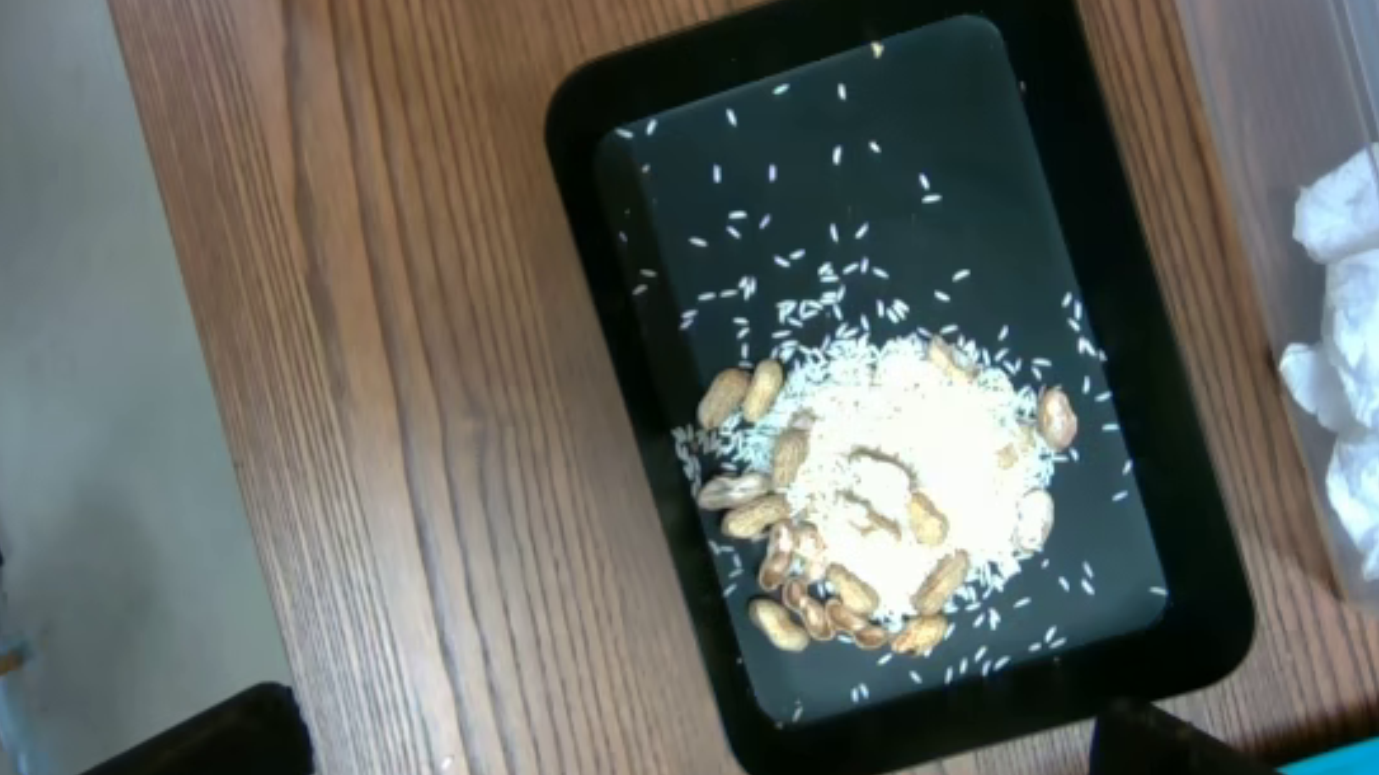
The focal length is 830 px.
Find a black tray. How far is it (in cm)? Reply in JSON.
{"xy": [989, 57], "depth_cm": 31.6}
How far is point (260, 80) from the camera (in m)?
0.337
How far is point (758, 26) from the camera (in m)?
0.296
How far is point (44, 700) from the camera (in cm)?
121.3
